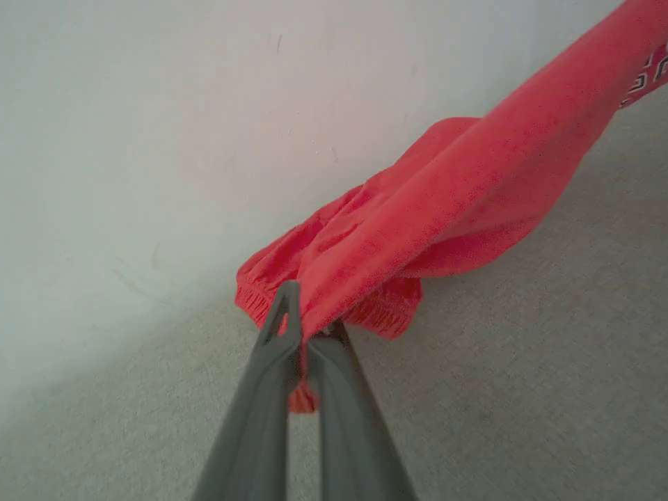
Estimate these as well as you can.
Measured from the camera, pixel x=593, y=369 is 15.8 cm away.
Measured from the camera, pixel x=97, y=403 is 20.2 cm away.
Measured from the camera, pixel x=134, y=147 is 29.2 cm away.
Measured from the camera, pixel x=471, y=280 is 21.2 cm away.
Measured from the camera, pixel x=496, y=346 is 17.6 cm away.
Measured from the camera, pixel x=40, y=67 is 23.3 cm away.
